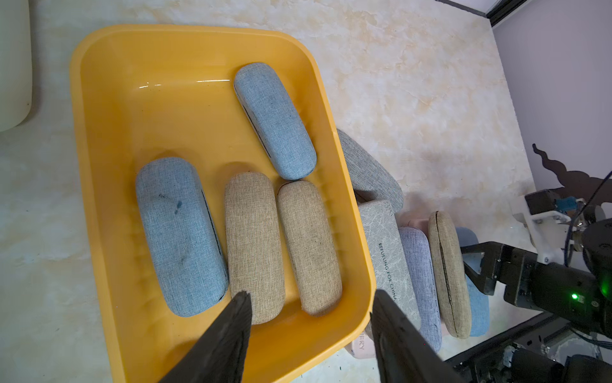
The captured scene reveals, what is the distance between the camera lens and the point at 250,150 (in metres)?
0.30

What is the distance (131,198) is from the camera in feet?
0.76

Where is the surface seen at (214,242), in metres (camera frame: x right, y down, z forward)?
(-0.101, 0.058, 0.234)

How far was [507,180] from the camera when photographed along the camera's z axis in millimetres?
498

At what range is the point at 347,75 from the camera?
1.267 ft

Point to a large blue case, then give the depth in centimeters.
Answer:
(179, 235), 21.8 centimeters

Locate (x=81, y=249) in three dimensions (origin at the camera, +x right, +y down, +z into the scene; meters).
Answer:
(-0.233, 0.063, 0.220)

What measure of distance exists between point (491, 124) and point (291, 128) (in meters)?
0.53

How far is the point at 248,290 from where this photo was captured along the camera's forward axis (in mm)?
229

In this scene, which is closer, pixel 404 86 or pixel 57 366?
pixel 57 366

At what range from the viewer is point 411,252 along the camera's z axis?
0.968 feet

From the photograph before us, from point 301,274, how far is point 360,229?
0.09 metres

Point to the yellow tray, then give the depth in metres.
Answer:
(99, 199), 0.182 metres

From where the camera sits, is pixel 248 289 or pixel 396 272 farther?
pixel 396 272

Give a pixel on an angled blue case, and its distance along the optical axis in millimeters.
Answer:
(274, 121), 274 millimeters

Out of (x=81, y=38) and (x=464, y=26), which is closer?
(x=81, y=38)

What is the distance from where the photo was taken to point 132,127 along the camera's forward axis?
9.95 inches

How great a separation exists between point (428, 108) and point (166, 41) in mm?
460

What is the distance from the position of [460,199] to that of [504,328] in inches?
9.64

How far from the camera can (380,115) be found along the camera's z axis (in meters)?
0.40
